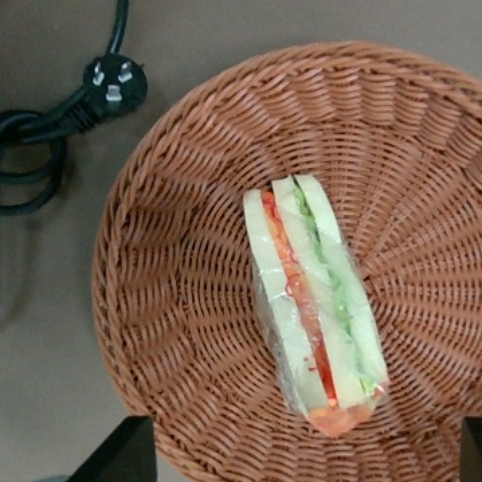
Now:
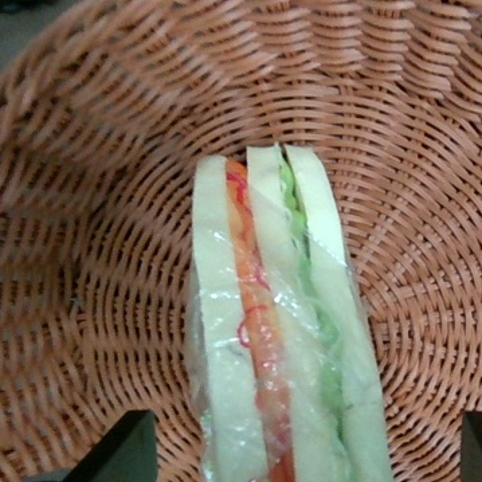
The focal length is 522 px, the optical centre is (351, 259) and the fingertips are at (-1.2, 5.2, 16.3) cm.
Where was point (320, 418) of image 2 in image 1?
[335, 324]
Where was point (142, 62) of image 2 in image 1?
[200, 142]
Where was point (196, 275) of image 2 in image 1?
[255, 263]
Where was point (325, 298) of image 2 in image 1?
[332, 263]
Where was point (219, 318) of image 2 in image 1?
[273, 284]
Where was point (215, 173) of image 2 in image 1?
[255, 201]
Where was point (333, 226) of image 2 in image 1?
[332, 221]
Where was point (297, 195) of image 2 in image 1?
[307, 205]
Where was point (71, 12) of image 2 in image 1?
[159, 123]
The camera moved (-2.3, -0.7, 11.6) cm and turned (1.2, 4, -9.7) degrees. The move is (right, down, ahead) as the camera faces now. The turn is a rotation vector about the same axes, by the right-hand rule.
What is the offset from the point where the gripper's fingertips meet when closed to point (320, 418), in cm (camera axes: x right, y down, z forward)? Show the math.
In image 1: (335, 324)
Lens distortion: small
Corrected for the turn = (335, 324) rotated by (-1.2, -4, 9.7) degrees = (287, 329)
Parallax in y = 329 - 418 = -89 px
Pixels from centre = 329 - 259 = 70 px
Depth = (focal length * move down - pixels from centre * move ahead) / parallax = (522 * (-0.7) - 70 * 11.6) / (-89) = (-365.4 - 812) / (-89) = -1177.4 / (-89) = 13.2 cm
Right of the camera = (x - centre x) * depth / focal length = (320 - 351) * 13.2 / 522 = -0.8 cm
Down from the camera = (y - centre y) * depth / focal length = (418 - 259) * 13.2 / 522 = 4.0 cm
Offset = (right, down, depth) - fingertips = (-0.8, 4.0, 13.2) - (-1.2, 5.2, 16.3) = (0.4, -1.2, -3.1) cm
Between the fingers? maybe
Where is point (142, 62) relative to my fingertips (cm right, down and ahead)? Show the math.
In image 1: (200, 142)
Lens distortion: small
Corrected for the turn = (200, 142) rotated by (-1.2, -4, 9.7) degrees = (182, 124)
Parallax in y = 124 - 62 = 62 px
Pixels from centre = 124 - 259 = -135 px
Depth = (focal length * move down - pixels from centre * move ahead) / parallax = (522 * (-0.7) - (-135) * 11.6) / 62 = (-365.4 - (-1566)) / 62 = 1200.6 / 62 = 19.4 cm
Right of the camera = (x - centre x) * depth / focal length = (142 - 351) * 19.4 / 522 = -7.8 cm
Down from the camera = (y - centre y) * depth / focal length = (62 - 259) * 19.4 / 522 = -7.3 cm
Offset = (right, down, depth) - fingertips = (-7.8, -7.3, 19.4) - (-1.2, 5.2, 16.3) = (-6.6, -12.5, 3.1) cm
Between the fingers? no
